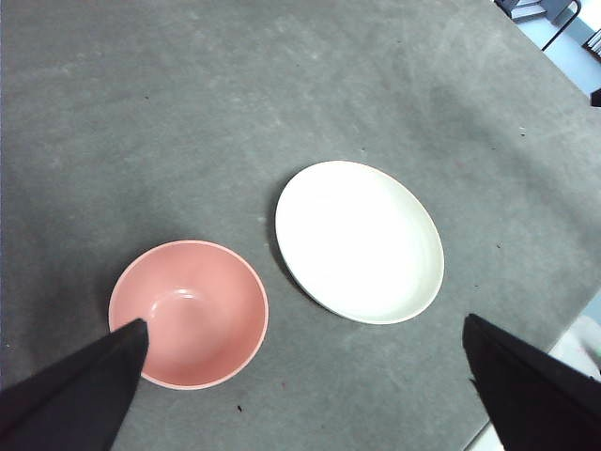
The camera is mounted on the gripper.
How much further away from here is the plate at [359, 241] than the bowl at [189, 313] in centimeters? Reply in plain English.
Around 10.9 cm, I think.
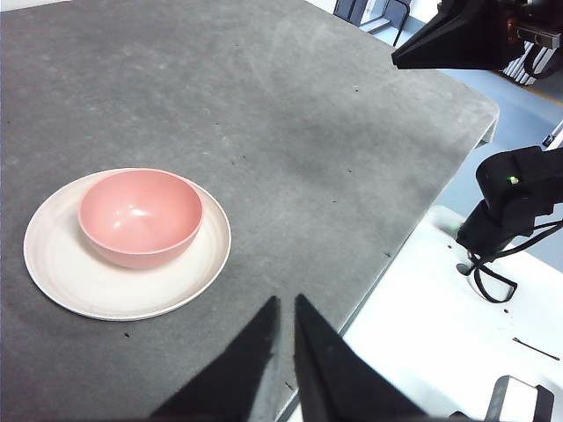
How much further away from here is point [541, 264] than the plate at [62, 281] in centimeters? Reply in plain English.
Around 17.6 cm, I think.
